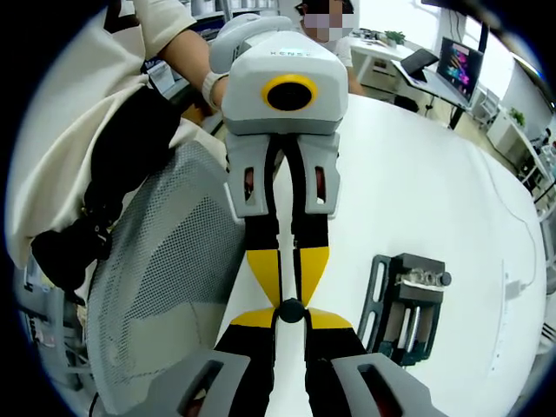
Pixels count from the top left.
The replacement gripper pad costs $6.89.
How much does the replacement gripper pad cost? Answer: $6.89
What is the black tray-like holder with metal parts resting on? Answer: It is resting on the white table.
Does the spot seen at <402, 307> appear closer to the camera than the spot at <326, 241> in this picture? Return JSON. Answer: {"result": false}
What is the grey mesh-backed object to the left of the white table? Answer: It appears to be a chair with a mesh back.
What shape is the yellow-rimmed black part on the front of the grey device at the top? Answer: It is a rounded oval.
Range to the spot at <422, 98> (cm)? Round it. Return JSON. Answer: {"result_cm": 170}
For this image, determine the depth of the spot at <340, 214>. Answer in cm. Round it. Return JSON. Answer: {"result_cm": 28}
